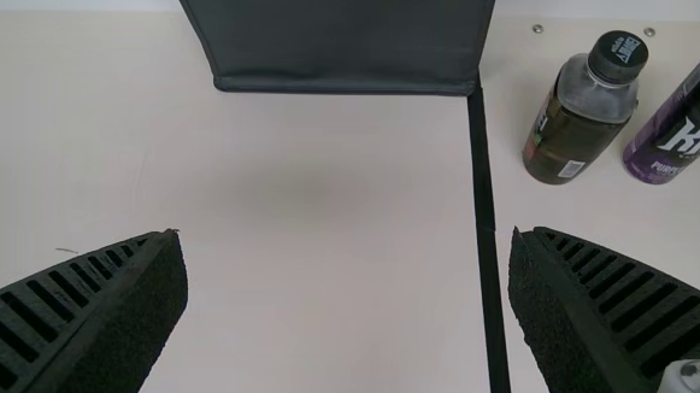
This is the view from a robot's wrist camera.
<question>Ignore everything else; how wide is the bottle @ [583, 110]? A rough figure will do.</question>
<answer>around 0.07m</answer>
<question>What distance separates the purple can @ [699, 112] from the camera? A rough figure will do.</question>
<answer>around 0.40m</answer>
